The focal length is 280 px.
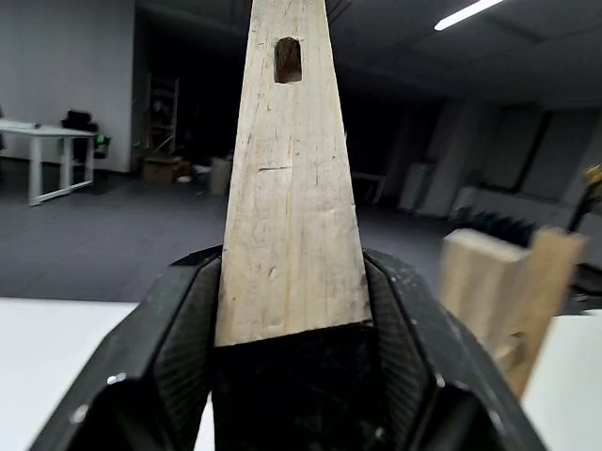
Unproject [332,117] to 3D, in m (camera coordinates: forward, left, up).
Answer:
(0.109, -0.012, 0.047)

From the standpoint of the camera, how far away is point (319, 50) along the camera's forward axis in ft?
0.405

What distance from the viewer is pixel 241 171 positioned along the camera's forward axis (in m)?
0.102

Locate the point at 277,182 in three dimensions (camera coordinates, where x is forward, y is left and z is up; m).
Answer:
(0.098, 0.008, 0.020)

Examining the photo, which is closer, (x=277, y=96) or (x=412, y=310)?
(x=412, y=310)

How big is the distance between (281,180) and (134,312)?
59 millimetres

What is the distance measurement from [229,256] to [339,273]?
33 mm

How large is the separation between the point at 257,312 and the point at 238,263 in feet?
0.053

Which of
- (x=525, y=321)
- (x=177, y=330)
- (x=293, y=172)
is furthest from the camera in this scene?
(x=525, y=321)

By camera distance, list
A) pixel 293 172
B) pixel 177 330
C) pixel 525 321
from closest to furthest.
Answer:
pixel 177 330 < pixel 293 172 < pixel 525 321

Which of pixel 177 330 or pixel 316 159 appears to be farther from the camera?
pixel 316 159

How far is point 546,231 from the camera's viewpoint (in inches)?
6.54

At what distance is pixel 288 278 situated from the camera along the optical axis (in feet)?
0.266

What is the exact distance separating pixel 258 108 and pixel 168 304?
0.085 m

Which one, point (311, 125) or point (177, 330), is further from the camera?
point (311, 125)

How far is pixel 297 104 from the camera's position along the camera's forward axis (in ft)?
0.371

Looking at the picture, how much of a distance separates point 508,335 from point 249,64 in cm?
20.8

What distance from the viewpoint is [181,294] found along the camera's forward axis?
6.5cm

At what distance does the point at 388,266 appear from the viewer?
78mm

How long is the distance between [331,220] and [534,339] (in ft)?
0.547

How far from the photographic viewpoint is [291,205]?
93mm

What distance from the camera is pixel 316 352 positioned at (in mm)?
74

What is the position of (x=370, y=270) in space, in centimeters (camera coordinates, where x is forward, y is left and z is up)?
(8.3, -2.0, -0.9)
